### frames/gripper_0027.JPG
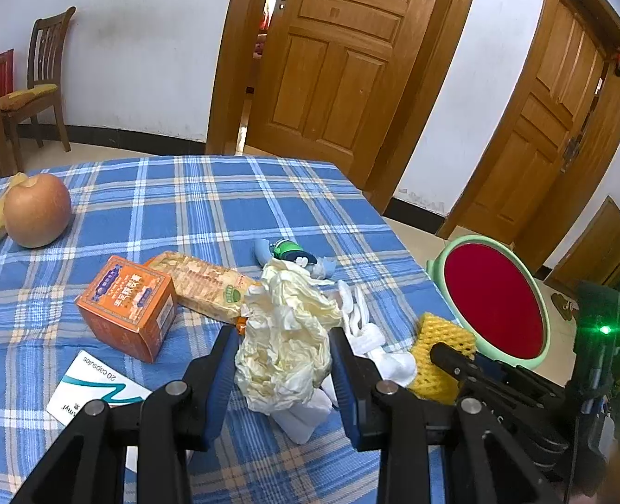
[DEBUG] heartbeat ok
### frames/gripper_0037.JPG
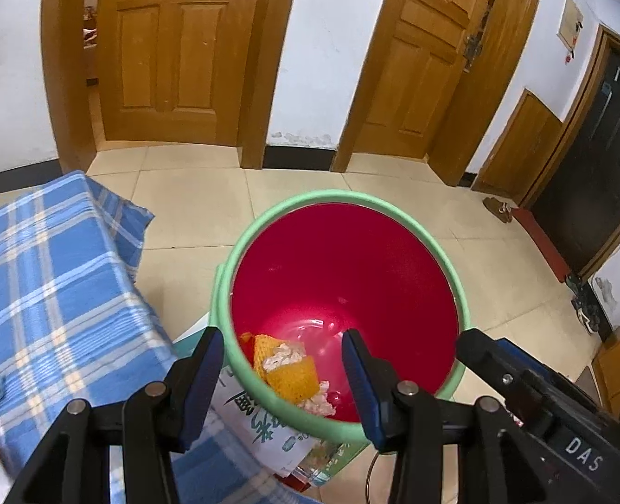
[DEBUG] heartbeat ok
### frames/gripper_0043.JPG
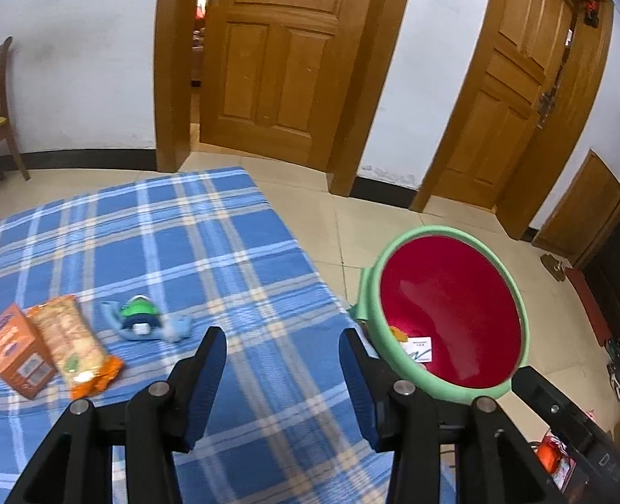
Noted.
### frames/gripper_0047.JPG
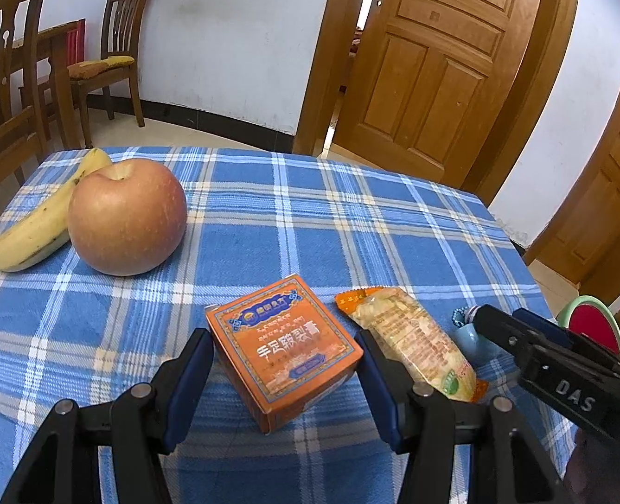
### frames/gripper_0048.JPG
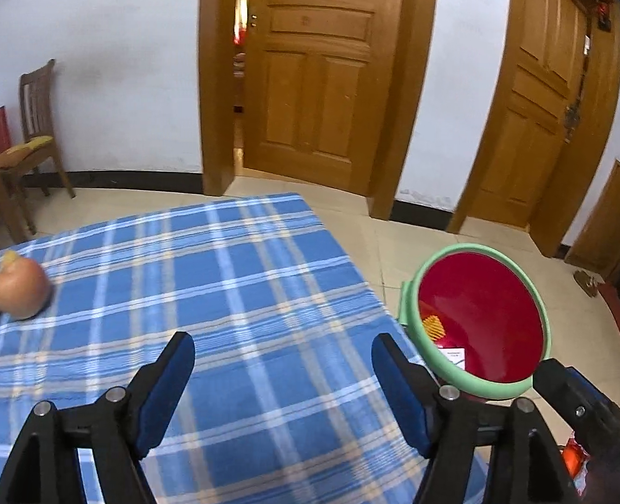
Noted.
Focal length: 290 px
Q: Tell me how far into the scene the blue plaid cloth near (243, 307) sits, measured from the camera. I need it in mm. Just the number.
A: 275
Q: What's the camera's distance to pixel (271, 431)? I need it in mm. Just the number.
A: 185
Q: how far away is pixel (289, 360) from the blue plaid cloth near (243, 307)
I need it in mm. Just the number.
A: 74
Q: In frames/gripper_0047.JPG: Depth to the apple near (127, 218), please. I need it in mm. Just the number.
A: 117
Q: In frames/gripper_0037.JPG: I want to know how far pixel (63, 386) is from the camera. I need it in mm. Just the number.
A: 114
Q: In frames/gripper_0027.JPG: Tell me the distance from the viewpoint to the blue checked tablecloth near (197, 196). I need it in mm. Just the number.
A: 298
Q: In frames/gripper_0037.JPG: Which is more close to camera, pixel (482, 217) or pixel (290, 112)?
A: pixel (290, 112)
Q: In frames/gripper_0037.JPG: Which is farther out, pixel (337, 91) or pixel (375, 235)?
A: pixel (337, 91)
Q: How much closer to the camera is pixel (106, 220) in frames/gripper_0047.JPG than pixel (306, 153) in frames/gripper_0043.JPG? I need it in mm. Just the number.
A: 1393
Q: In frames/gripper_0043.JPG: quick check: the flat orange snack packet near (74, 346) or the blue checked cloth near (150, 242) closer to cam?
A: flat orange snack packet
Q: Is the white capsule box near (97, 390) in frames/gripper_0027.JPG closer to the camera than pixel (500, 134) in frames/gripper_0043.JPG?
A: yes
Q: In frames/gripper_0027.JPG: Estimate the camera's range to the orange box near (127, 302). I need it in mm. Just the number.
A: 137
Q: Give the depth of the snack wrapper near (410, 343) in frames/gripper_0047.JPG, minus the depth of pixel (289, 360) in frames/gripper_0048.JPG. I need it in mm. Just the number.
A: -91
